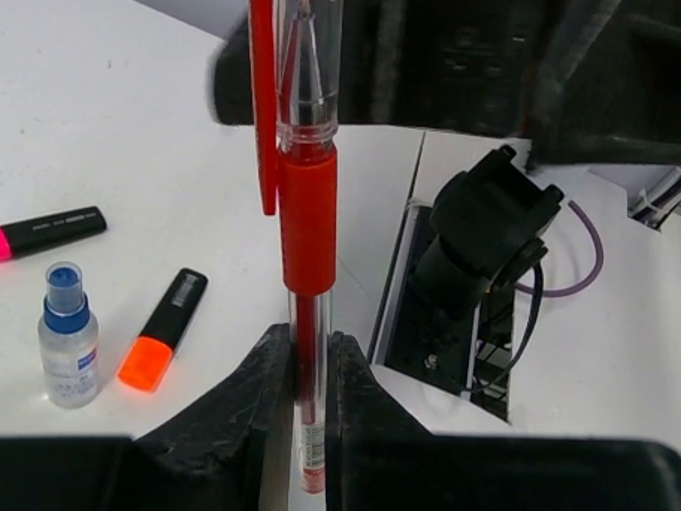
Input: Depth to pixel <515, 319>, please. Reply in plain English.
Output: The distance from the camera to pixel <515, 319> comes out to 55.9 cm.
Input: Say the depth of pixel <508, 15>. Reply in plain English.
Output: By my estimate, pixel <508, 15> is 15.8 cm from the camera.
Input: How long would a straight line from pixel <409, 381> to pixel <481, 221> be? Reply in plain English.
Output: As the crow flies, pixel <409, 381> to pixel <481, 221> is 14.0 cm.
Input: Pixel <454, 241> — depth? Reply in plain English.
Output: The distance from the camera to pixel <454, 241> comes out to 44.6 cm.
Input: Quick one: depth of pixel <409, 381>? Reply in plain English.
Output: Pixel <409, 381> appears at a camera distance of 46.8 cm.
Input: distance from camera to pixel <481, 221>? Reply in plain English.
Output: From the lens, pixel <481, 221> is about 42.6 cm away.
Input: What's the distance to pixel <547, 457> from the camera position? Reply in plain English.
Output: Along the camera's viewing axis, pixel <547, 457> is 3.3 cm out.
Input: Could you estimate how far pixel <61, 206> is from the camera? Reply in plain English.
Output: Pixel <61, 206> lies at roughly 47.1 cm from the camera.
